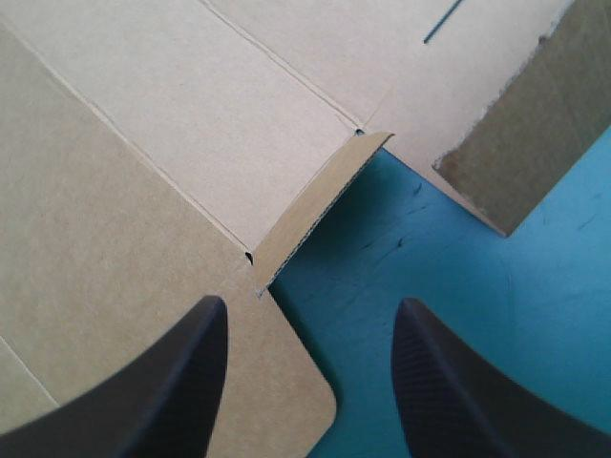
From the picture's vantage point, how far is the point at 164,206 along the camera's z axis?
310mm

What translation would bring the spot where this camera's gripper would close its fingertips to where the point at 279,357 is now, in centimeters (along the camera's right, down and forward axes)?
(-1.6, 5.8, 16.0)

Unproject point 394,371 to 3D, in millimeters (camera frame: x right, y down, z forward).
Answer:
(22, 40, 116)

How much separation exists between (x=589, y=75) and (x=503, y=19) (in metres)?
0.080

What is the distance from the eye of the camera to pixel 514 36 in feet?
0.827

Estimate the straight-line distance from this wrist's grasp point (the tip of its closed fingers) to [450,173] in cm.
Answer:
9.0

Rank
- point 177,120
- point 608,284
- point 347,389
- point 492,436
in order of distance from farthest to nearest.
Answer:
1. point 177,120
2. point 347,389
3. point 608,284
4. point 492,436

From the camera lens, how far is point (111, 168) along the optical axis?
1.063 feet

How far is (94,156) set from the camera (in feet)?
1.079

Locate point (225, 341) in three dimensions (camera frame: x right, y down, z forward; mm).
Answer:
(-20, 34, 119)

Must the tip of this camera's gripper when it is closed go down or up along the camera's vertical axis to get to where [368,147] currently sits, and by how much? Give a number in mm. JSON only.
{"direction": "up", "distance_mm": 59}

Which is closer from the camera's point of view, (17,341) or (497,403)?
(497,403)

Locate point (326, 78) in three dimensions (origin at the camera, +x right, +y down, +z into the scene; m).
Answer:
(0.013, -0.077, 0.282)

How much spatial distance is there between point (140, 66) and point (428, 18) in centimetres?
18.8

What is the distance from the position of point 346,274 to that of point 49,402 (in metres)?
0.234

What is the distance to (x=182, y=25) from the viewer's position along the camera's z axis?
313mm

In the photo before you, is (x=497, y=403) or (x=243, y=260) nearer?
(x=497, y=403)

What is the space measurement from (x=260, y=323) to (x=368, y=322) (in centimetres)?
6.6

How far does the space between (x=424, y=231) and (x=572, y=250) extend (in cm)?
7.2

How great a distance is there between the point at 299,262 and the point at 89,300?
0.504ft

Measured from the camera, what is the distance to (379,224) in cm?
26.9

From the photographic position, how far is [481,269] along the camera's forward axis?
0.251 meters

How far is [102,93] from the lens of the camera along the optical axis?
12.95 inches

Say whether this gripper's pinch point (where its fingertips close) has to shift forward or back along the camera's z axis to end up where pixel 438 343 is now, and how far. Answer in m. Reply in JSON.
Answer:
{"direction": "back", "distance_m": 0.028}

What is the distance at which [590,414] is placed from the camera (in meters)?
0.233

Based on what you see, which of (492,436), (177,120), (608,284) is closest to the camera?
(492,436)

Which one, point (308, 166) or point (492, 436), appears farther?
point (308, 166)
